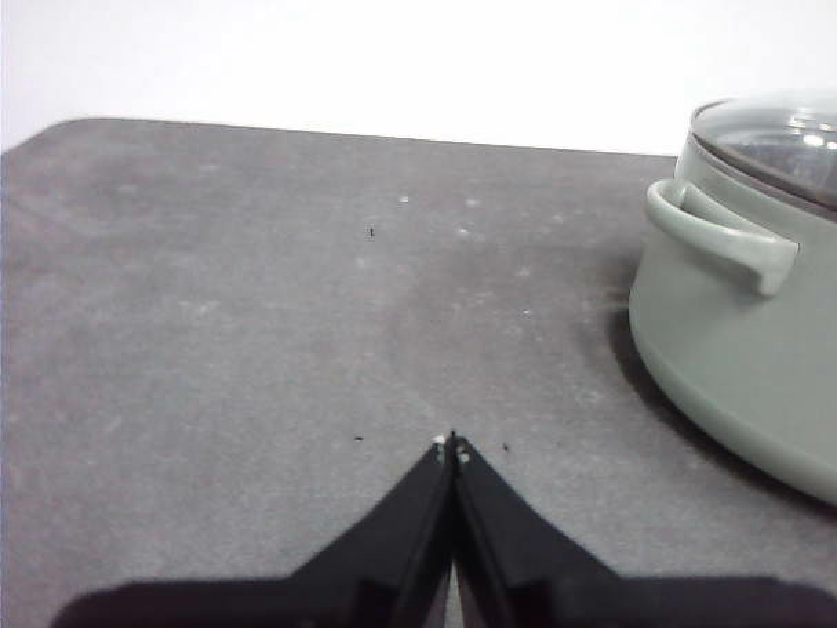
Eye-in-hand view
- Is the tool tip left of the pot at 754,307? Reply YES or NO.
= YES.
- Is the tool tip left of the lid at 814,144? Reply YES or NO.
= YES.
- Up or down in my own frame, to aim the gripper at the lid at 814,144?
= up
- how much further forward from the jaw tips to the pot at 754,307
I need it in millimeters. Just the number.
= 138
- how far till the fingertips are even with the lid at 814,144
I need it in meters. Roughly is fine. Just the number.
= 0.28
